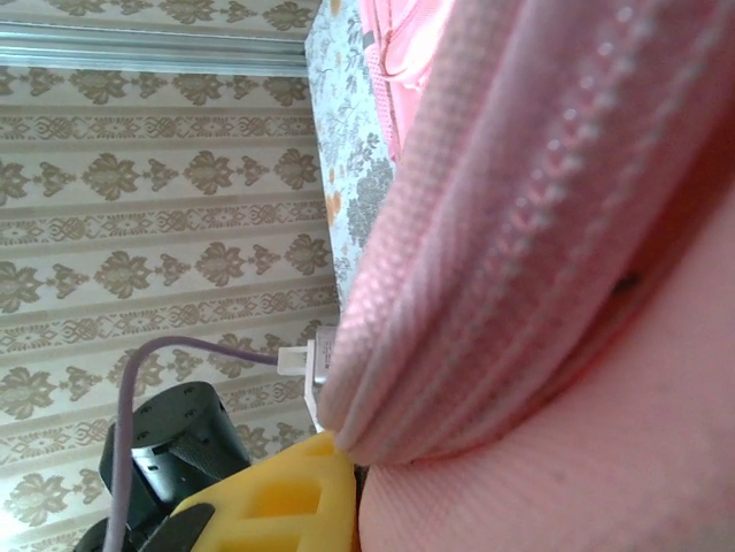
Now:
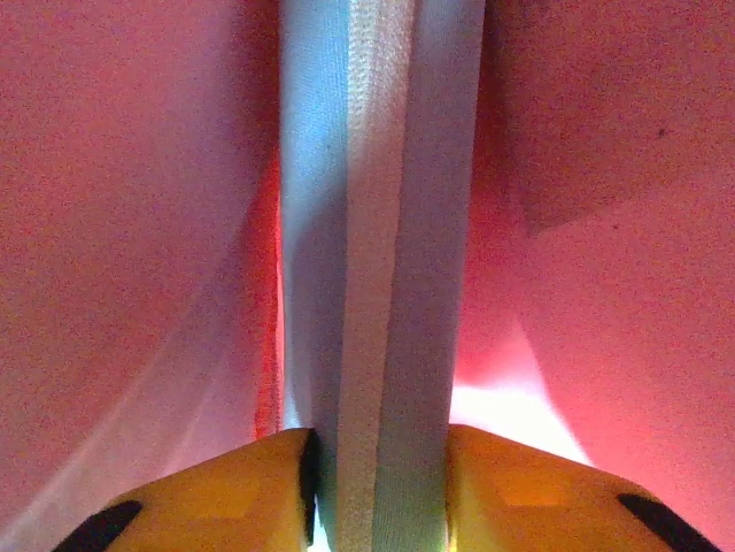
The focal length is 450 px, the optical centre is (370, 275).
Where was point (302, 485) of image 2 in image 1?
on the gripper
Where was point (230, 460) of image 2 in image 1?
on the gripper
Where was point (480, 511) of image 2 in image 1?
on the gripper
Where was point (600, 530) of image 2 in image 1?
on the gripper
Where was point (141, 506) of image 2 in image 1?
on the gripper
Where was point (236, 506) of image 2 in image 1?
on the gripper
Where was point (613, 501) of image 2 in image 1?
on the gripper
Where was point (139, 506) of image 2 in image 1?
on the gripper
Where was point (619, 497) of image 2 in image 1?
on the gripper
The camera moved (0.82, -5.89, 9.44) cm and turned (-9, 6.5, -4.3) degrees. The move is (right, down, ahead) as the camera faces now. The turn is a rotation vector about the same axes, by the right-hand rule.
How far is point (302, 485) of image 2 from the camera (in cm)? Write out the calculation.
Same point in image 1: it moves with the camera, so can't triangulate
Depth by eye: about 7.5 cm
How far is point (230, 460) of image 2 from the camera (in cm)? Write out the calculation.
Same point in image 1: it moves with the camera, so can't triangulate
Depth by eye: about 7.5 cm
